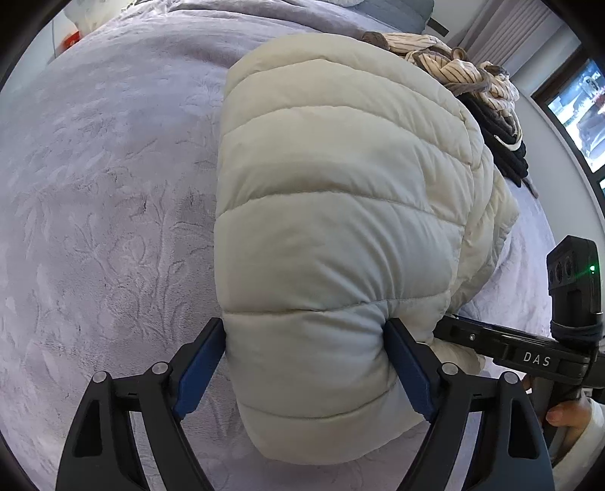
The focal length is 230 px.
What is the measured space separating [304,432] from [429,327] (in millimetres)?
96

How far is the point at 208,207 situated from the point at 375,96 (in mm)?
134

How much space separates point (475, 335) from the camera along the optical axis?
4.98 inches

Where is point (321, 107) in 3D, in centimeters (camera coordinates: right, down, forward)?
(0.8, -6.6, 8.9)

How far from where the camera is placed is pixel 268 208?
8.6cm

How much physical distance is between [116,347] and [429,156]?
211mm

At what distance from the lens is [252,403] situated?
9.7cm

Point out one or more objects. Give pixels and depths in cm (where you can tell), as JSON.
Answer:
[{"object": "cream quilted puffer jacket", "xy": [340, 196], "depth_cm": 8.7}, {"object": "lavender embossed bedspread", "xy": [106, 196]}, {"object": "window", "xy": [579, 113]}]

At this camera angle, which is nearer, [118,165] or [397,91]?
[397,91]

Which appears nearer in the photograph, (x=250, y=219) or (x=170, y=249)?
(x=250, y=219)

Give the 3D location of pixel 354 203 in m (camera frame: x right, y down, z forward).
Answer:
(0.019, -0.021, 0.089)

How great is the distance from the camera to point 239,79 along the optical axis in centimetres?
10.6

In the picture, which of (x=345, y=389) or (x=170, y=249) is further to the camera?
(x=170, y=249)

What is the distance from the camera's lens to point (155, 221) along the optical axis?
0.470 feet

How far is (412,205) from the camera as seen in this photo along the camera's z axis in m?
0.099

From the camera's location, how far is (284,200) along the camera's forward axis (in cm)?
8.5

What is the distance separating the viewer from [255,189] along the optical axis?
87mm

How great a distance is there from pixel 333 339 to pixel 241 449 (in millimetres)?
96
